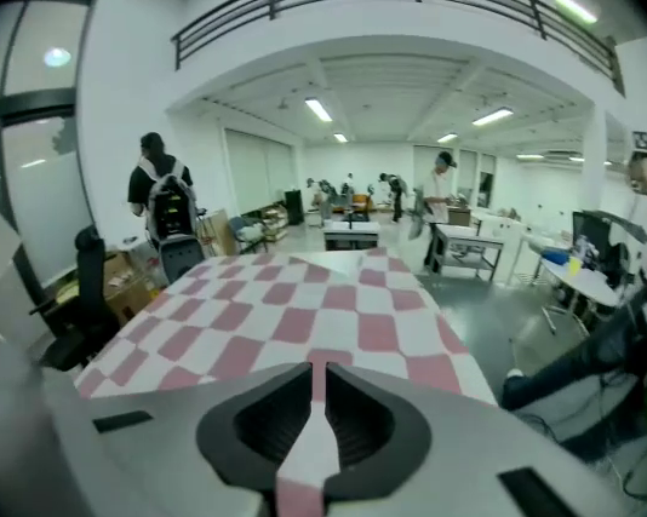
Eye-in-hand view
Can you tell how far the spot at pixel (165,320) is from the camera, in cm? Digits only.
31.9
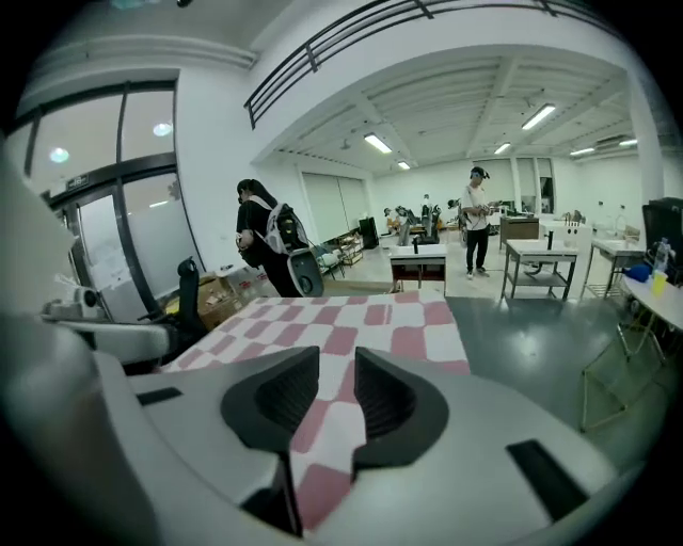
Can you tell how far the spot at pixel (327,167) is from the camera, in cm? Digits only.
395.6
